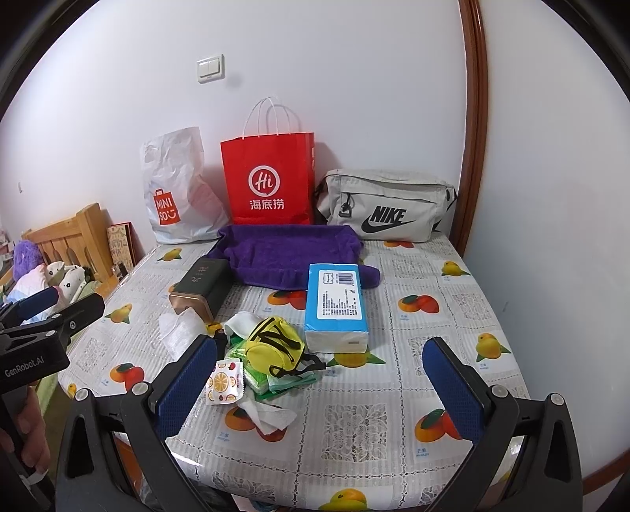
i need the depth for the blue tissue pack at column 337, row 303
360 mm.
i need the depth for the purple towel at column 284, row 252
588 mm.
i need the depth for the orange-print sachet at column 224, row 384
276 mm.
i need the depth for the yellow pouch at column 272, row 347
277 mm.
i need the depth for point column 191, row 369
79 mm.
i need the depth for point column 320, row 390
299 mm.
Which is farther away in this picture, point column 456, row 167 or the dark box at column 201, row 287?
Point column 456, row 167.
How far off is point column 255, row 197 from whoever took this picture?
615 mm.
